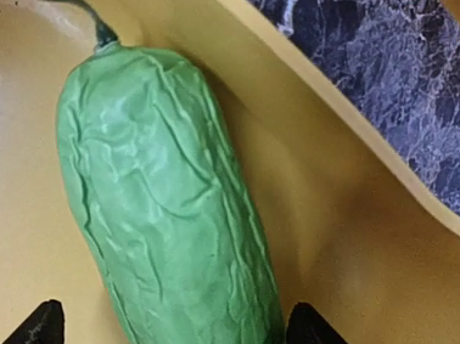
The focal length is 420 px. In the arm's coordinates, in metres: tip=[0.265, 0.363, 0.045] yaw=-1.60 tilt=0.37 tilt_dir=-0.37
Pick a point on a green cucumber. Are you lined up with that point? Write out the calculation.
Green cucumber: pixel (168, 229)
Going straight down, the gripper lands at: (176, 325)
Offset right in the image ≈ -0.003 m
Offset up in the image ≈ 0.031 m
Image right, in the arm's axes = (cos(yaw), sin(yaw)) = (cos(-1.60), sin(-1.60)) = (-0.029, -1.000)
Image up, in the arm's axes = (-sin(yaw), cos(yaw)) = (1.000, -0.029)
Move = offset right × image right + offset up × image up = -0.003 × (-0.029, -1.000) + 0.031 × (1.000, -0.029) = (0.031, 0.002) m
Goal = tip + move = (0.265, 0.363) + (0.031, 0.002) = (0.296, 0.365) m
Distance to move = √(0.031² + 0.002²) = 0.031 m
Lined up (within 0.02 m)? 0.031 ≥ 0.02, so no
